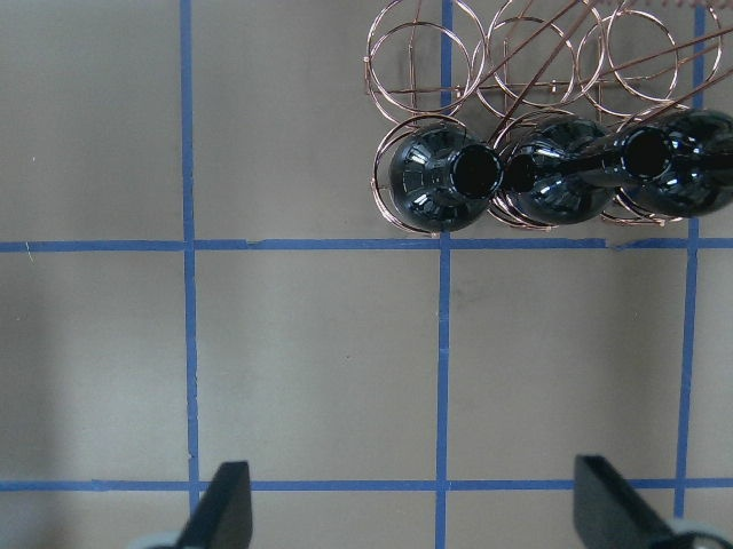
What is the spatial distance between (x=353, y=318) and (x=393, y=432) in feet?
0.395

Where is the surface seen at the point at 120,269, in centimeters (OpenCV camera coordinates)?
(-24.2, -0.2, 50.8)

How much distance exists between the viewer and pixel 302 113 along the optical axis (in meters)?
0.496

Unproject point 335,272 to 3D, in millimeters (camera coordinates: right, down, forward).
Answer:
(-37, 2, 508)

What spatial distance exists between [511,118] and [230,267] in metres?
0.300

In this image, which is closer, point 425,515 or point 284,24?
point 284,24

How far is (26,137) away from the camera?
1.631 ft

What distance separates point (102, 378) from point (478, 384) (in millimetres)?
367

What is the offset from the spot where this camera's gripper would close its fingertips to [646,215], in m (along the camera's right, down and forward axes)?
(0.191, -0.101, 0.231)

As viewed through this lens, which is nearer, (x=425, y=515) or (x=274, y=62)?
(x=274, y=62)

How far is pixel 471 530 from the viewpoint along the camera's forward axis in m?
0.529

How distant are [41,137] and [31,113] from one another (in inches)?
0.95

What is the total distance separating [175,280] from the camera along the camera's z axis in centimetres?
50.9

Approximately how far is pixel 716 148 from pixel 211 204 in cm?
40.5

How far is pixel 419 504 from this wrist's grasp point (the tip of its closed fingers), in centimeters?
40.7

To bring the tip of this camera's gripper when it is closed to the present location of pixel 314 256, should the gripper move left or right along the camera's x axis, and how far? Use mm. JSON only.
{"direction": "left", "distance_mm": 67}

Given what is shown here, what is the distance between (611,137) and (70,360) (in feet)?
1.667

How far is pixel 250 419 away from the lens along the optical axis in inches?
20.46

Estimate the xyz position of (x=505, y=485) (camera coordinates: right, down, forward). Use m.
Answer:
(0.131, 0.213, 0.525)

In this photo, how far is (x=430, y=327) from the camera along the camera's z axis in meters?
0.513

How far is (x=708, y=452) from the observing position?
52.3 centimetres

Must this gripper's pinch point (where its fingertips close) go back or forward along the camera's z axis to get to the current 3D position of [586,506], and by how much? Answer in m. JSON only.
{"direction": "back", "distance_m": 0.023}

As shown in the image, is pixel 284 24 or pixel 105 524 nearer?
pixel 284 24

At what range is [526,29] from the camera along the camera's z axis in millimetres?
490

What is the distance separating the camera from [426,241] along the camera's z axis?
1.660 ft
